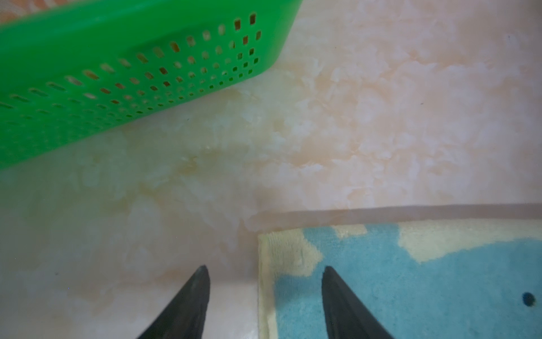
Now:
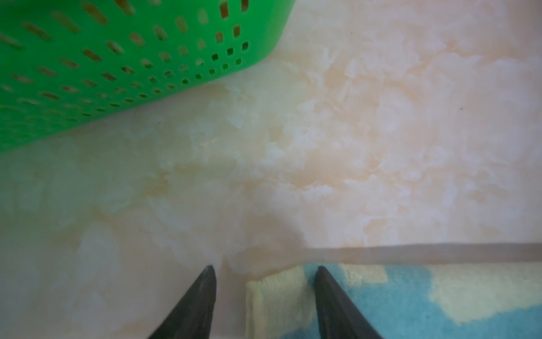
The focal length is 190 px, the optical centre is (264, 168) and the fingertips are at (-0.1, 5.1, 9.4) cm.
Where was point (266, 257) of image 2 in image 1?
[273, 218]
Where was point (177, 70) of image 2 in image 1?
[208, 79]
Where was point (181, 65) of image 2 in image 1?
[212, 75]
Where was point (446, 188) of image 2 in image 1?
[410, 165]
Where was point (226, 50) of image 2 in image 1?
[243, 64]
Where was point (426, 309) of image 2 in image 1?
[396, 252]
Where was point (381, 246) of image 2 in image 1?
[361, 208]
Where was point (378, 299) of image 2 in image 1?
[361, 247]
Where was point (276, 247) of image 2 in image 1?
[280, 211]
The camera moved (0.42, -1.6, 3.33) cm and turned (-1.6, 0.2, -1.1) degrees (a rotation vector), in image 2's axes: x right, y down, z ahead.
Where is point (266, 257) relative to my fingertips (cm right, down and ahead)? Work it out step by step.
In image 1: (273, 218)
Lens distortion: small
Without the rotation = (273, 218) rotated by (1.6, -0.2, 1.1) degrees = (271, 213)
Parallax in y = 213 - 257 = -44 px
Pixels from centre = 213 - 168 = 45 px
Depth = (focal length * move down - pixels from centre * move ahead) / parallax = (190 * (-1.6) - 45 * 3.33) / (-44) = (-304 - 149.85) / (-44) = -453.85 / (-44) = 10.3 cm
Right of the camera ~ 0.1 cm
Down from the camera ~ 4.5 cm
Offset = (right, down, depth) - fingertips = (0.1, 4.5, 10.3) - (-0.1, 5.1, 9.4) = (0.2, -0.6, 0.9) cm
Would closing now pinch that exact spot? maybe
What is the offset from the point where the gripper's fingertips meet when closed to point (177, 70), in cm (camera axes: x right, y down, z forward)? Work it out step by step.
In image 1: (208, 79)
Lens distortion: small
Without the rotation = (208, 79) rotated by (1.6, -0.2, 1.1) degrees = (208, 71)
Parallax in x = 208 - 177 = 31 px
Pixels from centre = 208 - 264 = -56 px
Depth = (focal length * move right - pixels from centre * move ahead) / parallax = (190 * 0.42 - (-56) * 3.33) / 31 = (79.8 - (-186.48)) / 31 = 266.28 / 31 = 8.6 cm
Right of the camera ~ -3.9 cm
Down from the camera ~ -4.1 cm
Offset = (right, down, depth) - fingertips = (-3.9, -4.1, 8.6) - (-0.1, 5.1, 9.4) = (-3.8, -9.2, -0.8) cm
Would closing now pinch that exact spot? no
